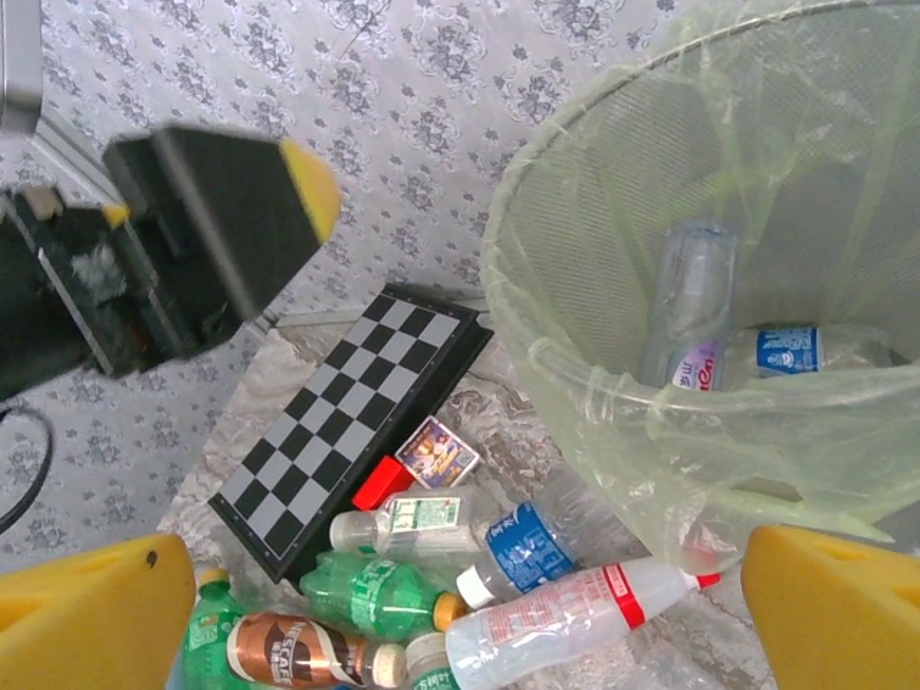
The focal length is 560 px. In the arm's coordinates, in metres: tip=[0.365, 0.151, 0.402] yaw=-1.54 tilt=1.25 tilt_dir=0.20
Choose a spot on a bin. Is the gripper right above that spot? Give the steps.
Bin: at (771, 125)
Spot straight below the gripper: below the picture
Error right in the picture ≈ 0.145 m
Error up in the picture ≈ 0.301 m
Picture right, in the arm's axes = (cos(yaw), sin(yaw)) = (cos(-1.54), sin(-1.54)) = (0.031, -1.000)
Picture up, in the arm's axes = (-sin(yaw), cos(yaw)) = (1.000, 0.031)
Move = error right × picture right + error up × picture up = 0.145 × (0.031, -1.000) + 0.301 × (1.000, 0.031) = (0.305, -0.136) m
Target = tip + move = (0.365, 0.151) + (0.305, -0.136) = (0.670, 0.015) m
Distance to move = √(0.305² + (-0.136)²) = 0.334 m
Lined up (within 0.02 m)? 0.334 ≥ 0.02, so no
